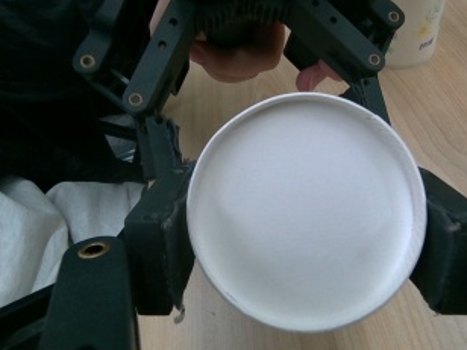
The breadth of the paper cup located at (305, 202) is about 0.055m.
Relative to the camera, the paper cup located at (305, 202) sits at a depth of 0.078m.
